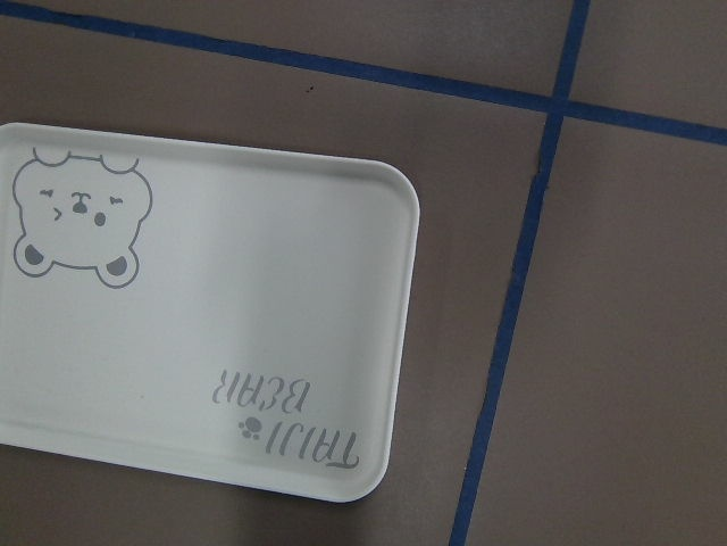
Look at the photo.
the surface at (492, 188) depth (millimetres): 339
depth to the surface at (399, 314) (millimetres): 346
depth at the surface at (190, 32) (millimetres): 355
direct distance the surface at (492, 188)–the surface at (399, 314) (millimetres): 102
